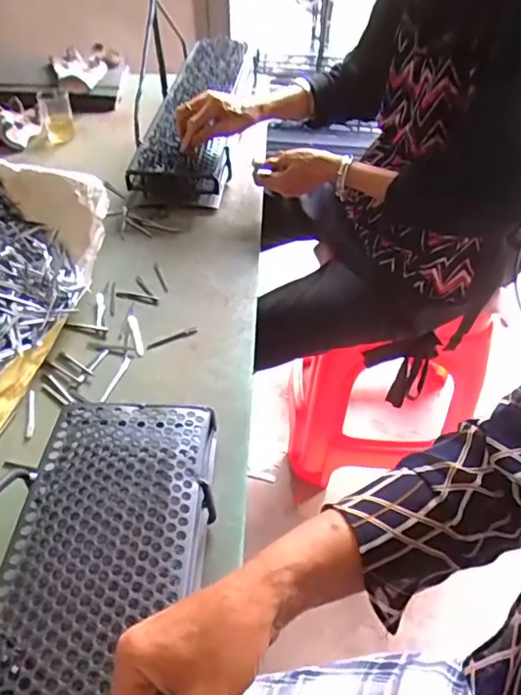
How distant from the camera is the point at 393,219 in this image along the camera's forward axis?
0.88m

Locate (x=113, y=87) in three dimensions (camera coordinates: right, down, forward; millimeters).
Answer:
(-339, -600, 1275)

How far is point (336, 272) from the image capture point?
34.51 inches

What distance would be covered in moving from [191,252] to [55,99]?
538 millimetres

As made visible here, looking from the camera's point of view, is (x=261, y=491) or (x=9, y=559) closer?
(x=9, y=559)

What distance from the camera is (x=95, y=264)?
0.77 m

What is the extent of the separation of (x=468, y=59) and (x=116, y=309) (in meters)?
0.55

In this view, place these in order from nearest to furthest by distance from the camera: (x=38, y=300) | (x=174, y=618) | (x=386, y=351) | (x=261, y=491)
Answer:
(x=174, y=618) → (x=38, y=300) → (x=386, y=351) → (x=261, y=491)

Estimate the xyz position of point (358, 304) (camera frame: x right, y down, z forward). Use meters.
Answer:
(0.155, -0.067, 0.874)

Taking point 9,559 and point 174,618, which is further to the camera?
point 9,559

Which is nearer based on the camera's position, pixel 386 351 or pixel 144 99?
pixel 386 351

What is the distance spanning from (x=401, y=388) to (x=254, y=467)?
43.3 centimetres

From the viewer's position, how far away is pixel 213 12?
2066 mm

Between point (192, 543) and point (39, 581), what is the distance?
0.12m

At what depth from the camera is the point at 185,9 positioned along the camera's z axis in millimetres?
2037

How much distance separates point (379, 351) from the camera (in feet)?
3.24

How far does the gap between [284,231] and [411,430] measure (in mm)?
573

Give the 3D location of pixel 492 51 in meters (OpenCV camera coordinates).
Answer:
(0.307, -0.392, 0.731)

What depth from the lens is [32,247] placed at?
2.678ft

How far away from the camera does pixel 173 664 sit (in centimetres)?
29.2

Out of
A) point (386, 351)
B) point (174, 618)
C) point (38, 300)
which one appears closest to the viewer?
point (174, 618)

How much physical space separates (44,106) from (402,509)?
109.6 centimetres

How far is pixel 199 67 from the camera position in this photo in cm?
119.5
